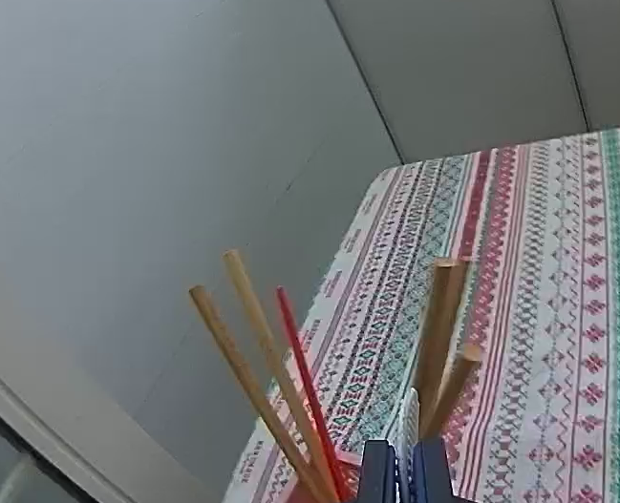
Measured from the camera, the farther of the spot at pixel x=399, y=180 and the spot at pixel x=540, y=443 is the spot at pixel x=399, y=180.
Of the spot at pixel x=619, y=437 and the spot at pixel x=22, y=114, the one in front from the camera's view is the spot at pixel x=619, y=437.
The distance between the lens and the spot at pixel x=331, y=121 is 104.8 centimeters.
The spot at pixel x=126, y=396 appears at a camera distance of 63.3 centimeters.
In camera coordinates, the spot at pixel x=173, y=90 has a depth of 74.6 centimeters.
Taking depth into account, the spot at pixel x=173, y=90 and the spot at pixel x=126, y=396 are 38.9 centimeters apart.
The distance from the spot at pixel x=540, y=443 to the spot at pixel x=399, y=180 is 43.1 centimeters.
